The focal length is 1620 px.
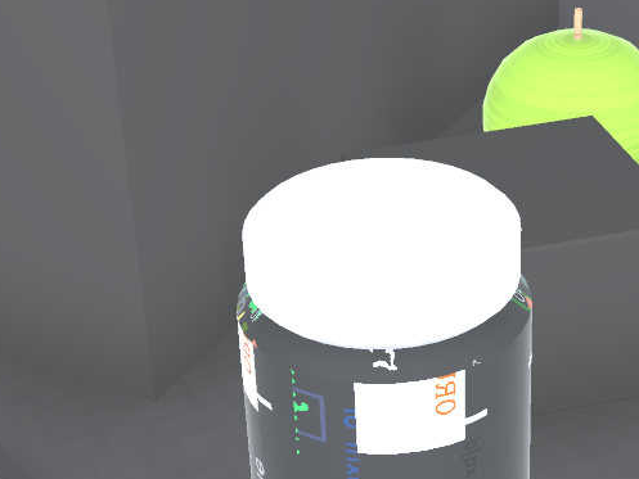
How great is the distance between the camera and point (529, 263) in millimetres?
418

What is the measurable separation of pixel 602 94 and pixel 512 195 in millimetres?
85

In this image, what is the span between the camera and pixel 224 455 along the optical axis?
0.435 m

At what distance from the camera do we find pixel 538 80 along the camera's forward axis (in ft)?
1.691

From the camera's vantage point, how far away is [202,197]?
0.457 metres

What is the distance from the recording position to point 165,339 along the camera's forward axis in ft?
1.493

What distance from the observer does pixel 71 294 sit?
0.454 meters

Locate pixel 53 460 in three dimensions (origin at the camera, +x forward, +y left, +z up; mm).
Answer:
(436, 72, -60)

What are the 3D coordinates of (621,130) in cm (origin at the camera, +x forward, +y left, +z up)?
(51.1, -9.5, 3.4)

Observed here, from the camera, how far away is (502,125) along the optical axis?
52.4cm

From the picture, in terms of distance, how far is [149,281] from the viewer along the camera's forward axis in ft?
1.449

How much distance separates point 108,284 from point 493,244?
15.7cm

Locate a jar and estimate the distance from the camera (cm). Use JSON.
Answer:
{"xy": [386, 356], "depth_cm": 31.5}
